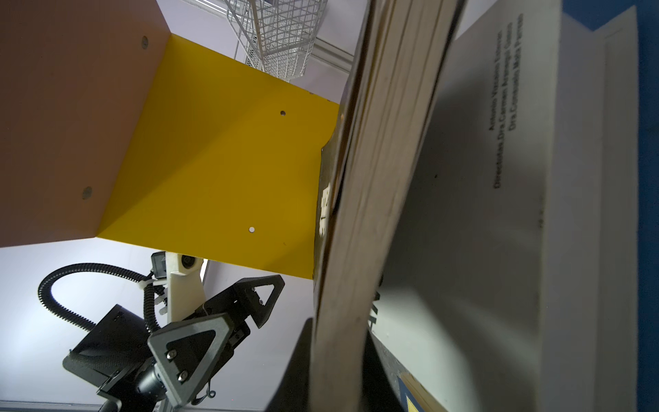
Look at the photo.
**Question:** Of the two, point (250, 259) and point (523, 219), which is closest to the camera?
**Answer:** Point (523, 219).

**Question:** Of point (582, 235) and point (276, 137), which sits deeper in the scene?
**Answer:** Point (276, 137).

**Question:** I need to know: is point (521, 206) over 10 centimetres from the camera? True or false?
**Answer:** False.

**Question:** How far off is point (498, 200) from point (604, 133)?
**Answer:** 5.3 centimetres.

**Question:** i need the depth for point (604, 133)
**Answer:** 9.0 centimetres.

**Question:** What depth would a depth sensor at the camera report for point (498, 200)?
**Answer:** 8.3 centimetres.

